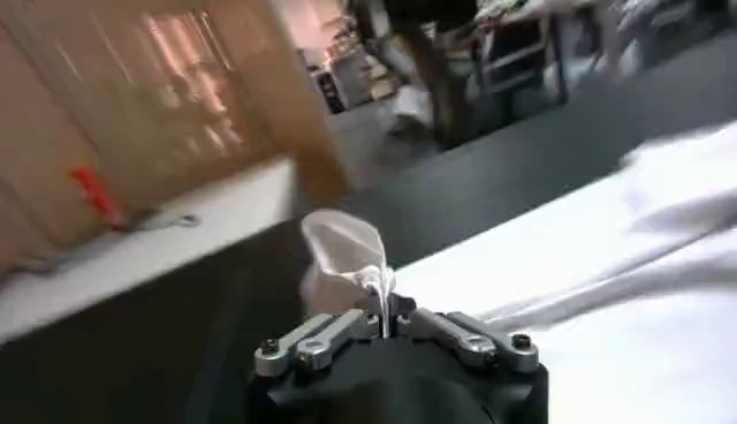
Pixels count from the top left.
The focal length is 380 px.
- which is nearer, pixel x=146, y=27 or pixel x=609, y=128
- pixel x=609, y=128
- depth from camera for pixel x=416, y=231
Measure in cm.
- 43.8 cm
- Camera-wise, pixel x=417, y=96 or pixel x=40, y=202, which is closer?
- pixel x=40, y=202
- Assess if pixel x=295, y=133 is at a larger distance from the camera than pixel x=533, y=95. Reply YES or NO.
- NO
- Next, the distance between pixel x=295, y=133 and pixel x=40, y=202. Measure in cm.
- 93.0 cm
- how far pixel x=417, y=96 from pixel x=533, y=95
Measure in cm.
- 215.1 cm
